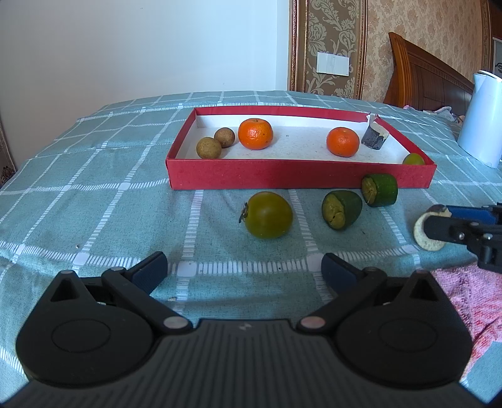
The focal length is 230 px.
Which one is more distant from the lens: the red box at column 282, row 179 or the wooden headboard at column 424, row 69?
The wooden headboard.
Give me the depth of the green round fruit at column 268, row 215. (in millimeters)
About 160 mm.
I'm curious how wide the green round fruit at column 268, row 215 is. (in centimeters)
About 3.4 cm.
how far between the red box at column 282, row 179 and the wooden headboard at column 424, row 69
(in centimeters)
About 144.4 cm.
